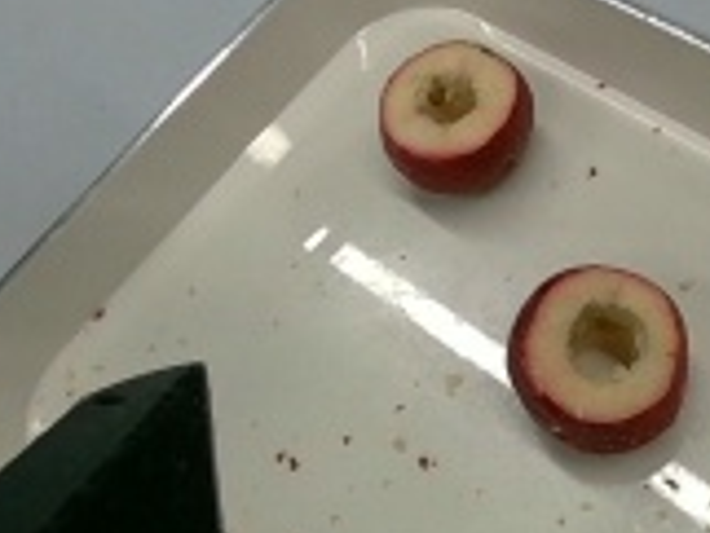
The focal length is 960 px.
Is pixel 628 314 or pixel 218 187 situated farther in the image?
pixel 218 187

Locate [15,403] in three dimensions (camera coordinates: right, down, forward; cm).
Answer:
(-6.8, 2.8, 20.7)

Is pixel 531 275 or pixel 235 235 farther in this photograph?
pixel 235 235

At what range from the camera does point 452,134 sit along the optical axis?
7.06 inches

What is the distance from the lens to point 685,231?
0.173 meters

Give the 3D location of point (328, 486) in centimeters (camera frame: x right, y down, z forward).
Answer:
(-0.4, 4.0, 17.5)

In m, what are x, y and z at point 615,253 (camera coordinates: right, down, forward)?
(0.049, -0.003, 0.176)

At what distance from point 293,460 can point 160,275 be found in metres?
0.055

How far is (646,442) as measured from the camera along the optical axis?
14.9cm

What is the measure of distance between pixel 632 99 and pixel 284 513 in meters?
0.105

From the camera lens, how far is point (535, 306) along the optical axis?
0.154 m

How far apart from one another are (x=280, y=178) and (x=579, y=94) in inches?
2.60

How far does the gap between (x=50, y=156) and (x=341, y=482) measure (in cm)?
11.7

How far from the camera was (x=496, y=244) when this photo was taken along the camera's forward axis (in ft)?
0.610

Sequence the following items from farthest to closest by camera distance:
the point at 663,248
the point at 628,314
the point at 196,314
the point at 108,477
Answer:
the point at 196,314 → the point at 663,248 → the point at 628,314 → the point at 108,477

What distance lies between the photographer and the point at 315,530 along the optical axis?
0.172 m

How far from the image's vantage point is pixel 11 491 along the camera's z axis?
0.246ft

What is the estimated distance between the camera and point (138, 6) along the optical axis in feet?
0.846

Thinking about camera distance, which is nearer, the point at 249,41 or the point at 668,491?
the point at 668,491

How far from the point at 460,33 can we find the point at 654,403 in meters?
0.104

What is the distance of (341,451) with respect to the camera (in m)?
0.177

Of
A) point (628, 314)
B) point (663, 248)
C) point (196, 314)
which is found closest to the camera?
point (628, 314)
